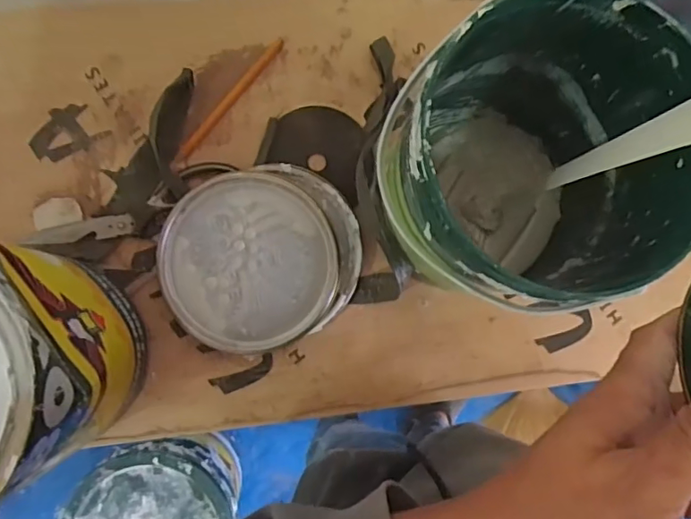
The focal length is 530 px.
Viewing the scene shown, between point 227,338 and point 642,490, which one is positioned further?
point 227,338

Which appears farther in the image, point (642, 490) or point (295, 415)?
point (295, 415)

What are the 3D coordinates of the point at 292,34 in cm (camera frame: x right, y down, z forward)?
(-4.9, -20.8, 49.1)

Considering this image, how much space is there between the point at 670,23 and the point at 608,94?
0.249ft

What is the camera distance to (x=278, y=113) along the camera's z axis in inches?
19.04

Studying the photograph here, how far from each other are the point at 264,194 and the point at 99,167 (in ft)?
0.497

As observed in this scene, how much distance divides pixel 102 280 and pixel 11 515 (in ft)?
3.659

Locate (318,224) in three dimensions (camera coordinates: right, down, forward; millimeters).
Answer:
(-24, -30, 458)

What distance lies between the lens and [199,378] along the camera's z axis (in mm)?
470

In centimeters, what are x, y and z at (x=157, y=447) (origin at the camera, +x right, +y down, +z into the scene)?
(-35.4, 35.6, 100.4)

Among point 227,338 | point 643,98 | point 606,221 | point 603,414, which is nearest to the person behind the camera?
point 603,414

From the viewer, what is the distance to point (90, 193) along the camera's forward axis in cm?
46.9

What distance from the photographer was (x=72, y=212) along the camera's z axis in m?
0.465

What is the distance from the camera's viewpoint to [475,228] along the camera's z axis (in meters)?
0.450

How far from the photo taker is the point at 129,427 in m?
0.457

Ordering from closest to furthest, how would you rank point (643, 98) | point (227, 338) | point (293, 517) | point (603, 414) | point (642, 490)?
point (642, 490)
point (603, 414)
point (293, 517)
point (643, 98)
point (227, 338)

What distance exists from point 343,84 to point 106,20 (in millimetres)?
220

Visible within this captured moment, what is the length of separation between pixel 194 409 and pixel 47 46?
1.143 feet

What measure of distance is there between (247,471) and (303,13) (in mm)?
1130

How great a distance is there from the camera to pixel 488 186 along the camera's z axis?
1.495ft

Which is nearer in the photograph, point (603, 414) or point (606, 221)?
point (603, 414)

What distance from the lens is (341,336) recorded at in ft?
1.572

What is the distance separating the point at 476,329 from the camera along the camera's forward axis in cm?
49.0
